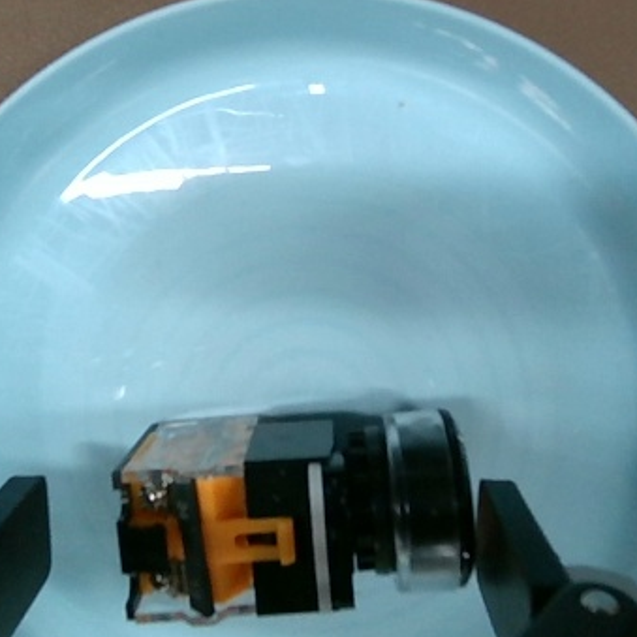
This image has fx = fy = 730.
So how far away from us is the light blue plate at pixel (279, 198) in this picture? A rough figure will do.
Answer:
It's about 16 cm away.
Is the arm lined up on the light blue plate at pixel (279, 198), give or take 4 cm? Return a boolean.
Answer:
False
